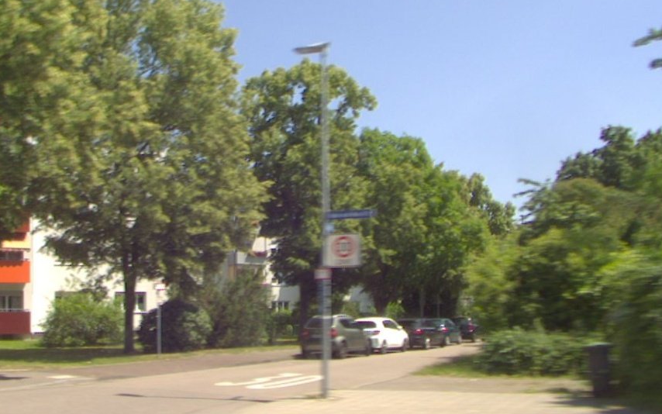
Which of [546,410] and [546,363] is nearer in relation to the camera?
[546,410]

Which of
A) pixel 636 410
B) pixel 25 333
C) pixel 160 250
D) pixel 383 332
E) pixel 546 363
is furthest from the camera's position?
pixel 25 333

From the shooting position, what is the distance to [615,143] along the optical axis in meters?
41.5

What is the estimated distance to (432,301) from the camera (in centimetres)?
6195

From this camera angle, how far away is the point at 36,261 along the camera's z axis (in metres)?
40.7

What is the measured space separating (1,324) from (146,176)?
62.0 ft

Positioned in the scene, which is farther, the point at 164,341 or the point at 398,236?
the point at 398,236

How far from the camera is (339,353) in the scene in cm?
2807

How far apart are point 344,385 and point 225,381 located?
113 inches

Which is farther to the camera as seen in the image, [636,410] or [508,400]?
[508,400]

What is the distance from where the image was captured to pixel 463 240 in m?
51.2

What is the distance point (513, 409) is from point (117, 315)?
26228mm

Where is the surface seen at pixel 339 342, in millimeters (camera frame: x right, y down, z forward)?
(292, 4785, 28229)

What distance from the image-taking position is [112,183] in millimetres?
24616

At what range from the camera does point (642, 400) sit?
41.7ft

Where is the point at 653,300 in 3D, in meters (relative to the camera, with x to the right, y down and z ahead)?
(4.91, 1.44, 12.72)

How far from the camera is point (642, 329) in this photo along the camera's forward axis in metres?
12.9

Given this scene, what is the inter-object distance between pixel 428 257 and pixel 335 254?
35.8 meters

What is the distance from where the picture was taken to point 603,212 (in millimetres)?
31900

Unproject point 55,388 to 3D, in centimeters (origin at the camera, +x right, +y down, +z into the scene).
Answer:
(-594, 374, 1552)

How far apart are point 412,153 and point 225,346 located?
69.5 feet

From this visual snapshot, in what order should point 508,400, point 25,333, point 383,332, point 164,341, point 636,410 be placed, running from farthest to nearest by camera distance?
point 25,333
point 383,332
point 164,341
point 508,400
point 636,410

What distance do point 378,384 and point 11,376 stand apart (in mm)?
9020
